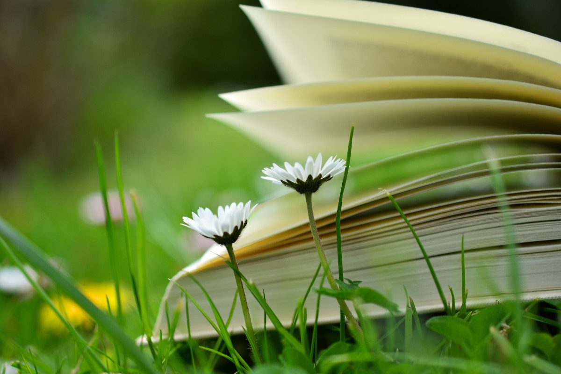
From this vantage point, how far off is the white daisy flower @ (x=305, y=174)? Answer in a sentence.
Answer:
Looking through the camera, the white daisy flower @ (x=305, y=174) is about 15.1 centimetres away.
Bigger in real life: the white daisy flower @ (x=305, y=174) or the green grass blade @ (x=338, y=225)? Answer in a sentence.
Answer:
Between the white daisy flower @ (x=305, y=174) and the green grass blade @ (x=338, y=225), the physically larger object is the green grass blade.
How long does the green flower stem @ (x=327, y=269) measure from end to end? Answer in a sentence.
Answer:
In the real world, the longest dimension of the green flower stem @ (x=327, y=269) is about 3.6 centimetres.
